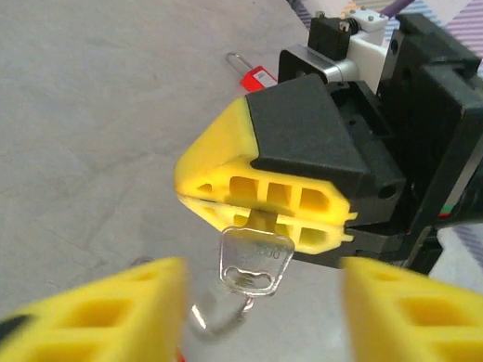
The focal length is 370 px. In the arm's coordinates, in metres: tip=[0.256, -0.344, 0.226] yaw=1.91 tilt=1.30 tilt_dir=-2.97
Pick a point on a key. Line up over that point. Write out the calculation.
Key: at (255, 263)
Going straight down, the gripper lands: below the picture
Error right in the picture ≈ 0.013 m
Error up in the picture ≈ 0.020 m
Picture right, in the arm's axes = (cos(yaw), sin(yaw)) = (cos(1.91), sin(1.91)) = (-0.333, 0.943)
Picture up, in the arm's axes = (-sin(yaw), cos(yaw)) = (-0.943, -0.333)
Move = error right × picture right + error up × picture up = 0.013 × (-0.333, 0.943) + 0.020 × (-0.943, -0.333) = (-0.023, 0.006) m
Target = tip + move = (0.256, -0.344) + (-0.023, 0.006) = (0.233, -0.338) m
Length of the move = √((-0.023)² + 0.006²) = 0.024 m
Lined up to begin with (within 0.02 m)? 0.024 ≥ 0.02, so no
